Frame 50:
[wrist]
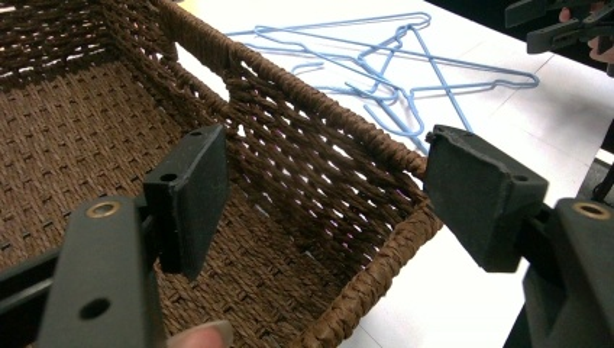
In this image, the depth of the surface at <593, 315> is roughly 51 mm.
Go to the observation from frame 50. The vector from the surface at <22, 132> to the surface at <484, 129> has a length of 446 mm.
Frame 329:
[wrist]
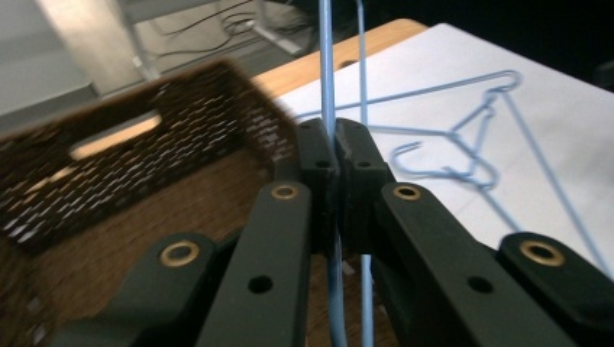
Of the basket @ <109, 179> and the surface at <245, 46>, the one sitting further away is the surface at <245, 46>.
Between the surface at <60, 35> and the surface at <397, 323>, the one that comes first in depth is the surface at <397, 323>.
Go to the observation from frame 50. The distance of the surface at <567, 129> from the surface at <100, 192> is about 482 mm.
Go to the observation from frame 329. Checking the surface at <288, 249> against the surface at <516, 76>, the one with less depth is the surface at <288, 249>.
